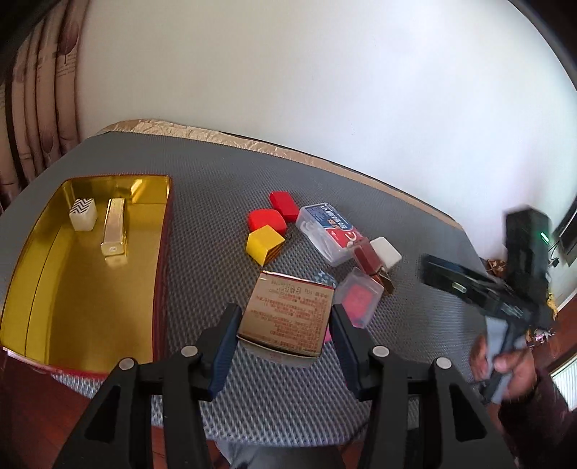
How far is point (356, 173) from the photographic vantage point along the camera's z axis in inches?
21.18

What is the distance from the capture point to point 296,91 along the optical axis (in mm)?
448

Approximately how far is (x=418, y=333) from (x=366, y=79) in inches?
22.08

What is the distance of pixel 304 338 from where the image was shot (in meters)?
0.095

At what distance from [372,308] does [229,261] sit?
0.179m

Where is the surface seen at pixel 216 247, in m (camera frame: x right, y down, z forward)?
(-0.082, 0.000, 0.257)

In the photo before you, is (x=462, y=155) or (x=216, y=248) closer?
(x=216, y=248)

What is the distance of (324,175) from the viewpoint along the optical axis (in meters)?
0.463

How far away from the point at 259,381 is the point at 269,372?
0.014 m

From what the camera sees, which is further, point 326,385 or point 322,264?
point 322,264

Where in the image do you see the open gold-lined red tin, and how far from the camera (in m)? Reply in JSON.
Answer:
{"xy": [164, 252], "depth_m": 0.212}

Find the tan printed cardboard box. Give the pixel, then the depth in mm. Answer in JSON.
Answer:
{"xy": [288, 316], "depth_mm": 102}

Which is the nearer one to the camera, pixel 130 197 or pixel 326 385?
pixel 326 385

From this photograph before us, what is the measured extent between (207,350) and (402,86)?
648 millimetres

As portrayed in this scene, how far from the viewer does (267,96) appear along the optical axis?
0.460m

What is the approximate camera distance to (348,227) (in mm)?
304

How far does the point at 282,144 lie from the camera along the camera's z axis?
1.787 feet

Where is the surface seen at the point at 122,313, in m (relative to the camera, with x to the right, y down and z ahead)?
(-0.161, 0.065, 0.167)

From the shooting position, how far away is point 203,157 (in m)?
0.383
